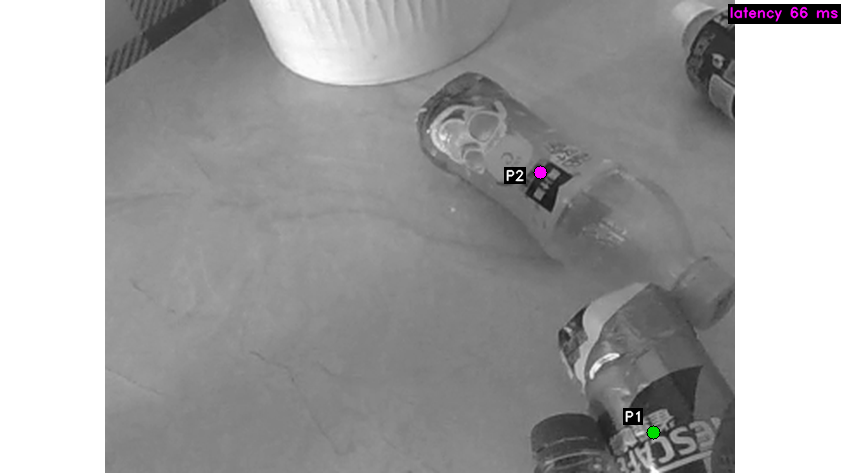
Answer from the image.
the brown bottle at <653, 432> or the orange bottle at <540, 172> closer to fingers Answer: The brown bottle.
